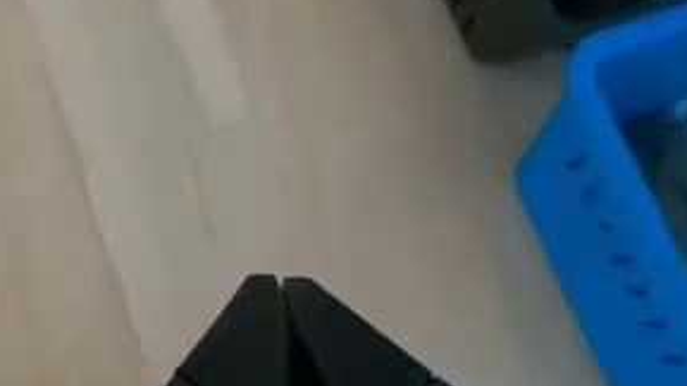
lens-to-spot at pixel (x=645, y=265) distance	0.158 m
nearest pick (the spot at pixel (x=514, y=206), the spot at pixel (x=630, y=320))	the spot at pixel (x=630, y=320)
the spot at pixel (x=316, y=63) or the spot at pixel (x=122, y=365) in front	the spot at pixel (x=122, y=365)
